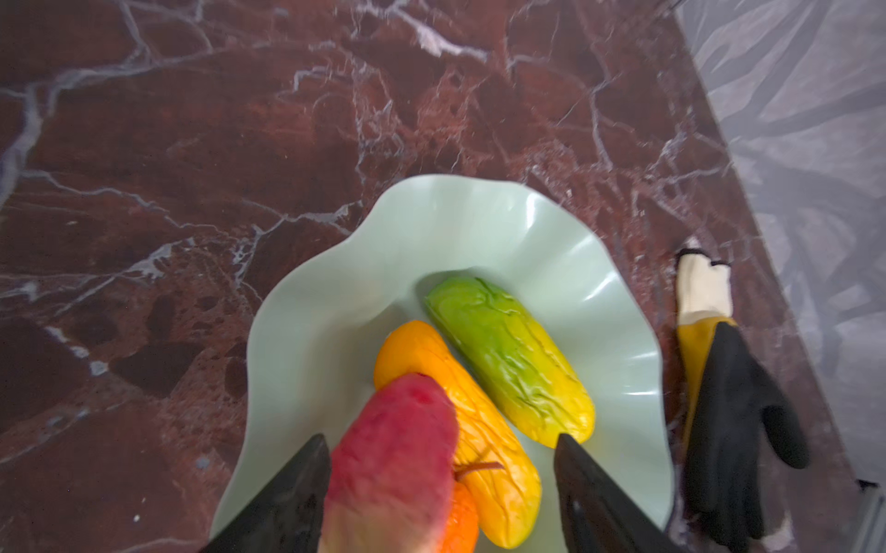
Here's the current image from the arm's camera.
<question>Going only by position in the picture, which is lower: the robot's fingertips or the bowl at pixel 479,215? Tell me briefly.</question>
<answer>In the picture, the robot's fingertips appear lower than the bowl at pixel 479,215.</answer>
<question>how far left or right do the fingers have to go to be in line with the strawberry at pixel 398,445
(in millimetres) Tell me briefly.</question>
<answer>Approximately 14 millimeters to the left.</answer>
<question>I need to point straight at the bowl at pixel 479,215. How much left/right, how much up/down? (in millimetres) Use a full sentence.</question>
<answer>Move 23 millimeters to the right and 39 millimeters up to align with the bowl at pixel 479,215.</answer>
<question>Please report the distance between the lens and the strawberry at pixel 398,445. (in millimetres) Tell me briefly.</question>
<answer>Roughly 111 millimeters from the viewpoint.</answer>
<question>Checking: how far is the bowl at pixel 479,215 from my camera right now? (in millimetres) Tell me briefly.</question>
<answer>Its depth is about 168 millimeters.</answer>
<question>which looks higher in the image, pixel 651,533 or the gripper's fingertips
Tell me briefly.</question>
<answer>The gripper's fingertips are higher in the image.</answer>
